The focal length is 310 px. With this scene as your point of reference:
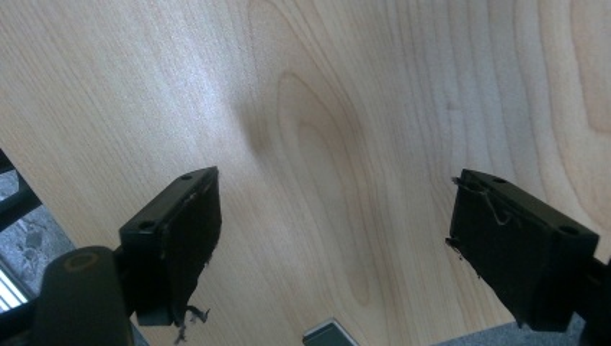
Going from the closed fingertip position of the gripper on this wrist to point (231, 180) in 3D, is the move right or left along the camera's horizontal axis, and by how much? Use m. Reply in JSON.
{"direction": "left", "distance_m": 0.042}

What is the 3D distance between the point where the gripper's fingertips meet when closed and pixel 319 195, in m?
0.03

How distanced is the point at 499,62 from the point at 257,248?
134 millimetres

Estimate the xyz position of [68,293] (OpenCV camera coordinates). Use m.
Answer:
(-0.041, 0.021, 0.054)

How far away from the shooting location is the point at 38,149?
0.13m

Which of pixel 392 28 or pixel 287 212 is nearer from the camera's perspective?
pixel 392 28

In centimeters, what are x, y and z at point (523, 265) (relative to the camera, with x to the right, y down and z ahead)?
(4.9, 2.1, 7.0)

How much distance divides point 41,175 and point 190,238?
4.26 inches

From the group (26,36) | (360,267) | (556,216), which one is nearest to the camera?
(556,216)

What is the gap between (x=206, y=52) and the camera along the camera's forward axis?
122 millimetres

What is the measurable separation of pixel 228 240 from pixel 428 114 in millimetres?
108

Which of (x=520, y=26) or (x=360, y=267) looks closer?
(x=520, y=26)

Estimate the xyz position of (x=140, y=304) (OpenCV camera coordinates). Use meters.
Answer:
(-0.036, 0.029, 0.068)

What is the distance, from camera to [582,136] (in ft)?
0.46

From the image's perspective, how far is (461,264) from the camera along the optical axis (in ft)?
0.53

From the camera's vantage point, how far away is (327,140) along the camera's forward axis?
136mm

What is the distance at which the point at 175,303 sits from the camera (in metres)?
0.07

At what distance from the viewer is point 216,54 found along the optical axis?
122 millimetres

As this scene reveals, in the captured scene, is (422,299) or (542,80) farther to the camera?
(422,299)

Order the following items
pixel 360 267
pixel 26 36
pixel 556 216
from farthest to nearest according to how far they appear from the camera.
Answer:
pixel 360 267 → pixel 26 36 → pixel 556 216

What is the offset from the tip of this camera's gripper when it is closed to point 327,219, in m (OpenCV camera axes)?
(0.002, 0.016, 0.037)

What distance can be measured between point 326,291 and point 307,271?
0.02m

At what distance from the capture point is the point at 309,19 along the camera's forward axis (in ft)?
0.39

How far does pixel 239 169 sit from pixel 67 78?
3.02 inches

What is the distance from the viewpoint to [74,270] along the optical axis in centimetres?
6.1

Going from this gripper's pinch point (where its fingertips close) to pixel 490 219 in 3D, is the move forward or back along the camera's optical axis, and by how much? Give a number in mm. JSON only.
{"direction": "back", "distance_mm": 31}

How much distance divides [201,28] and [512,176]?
0.15m
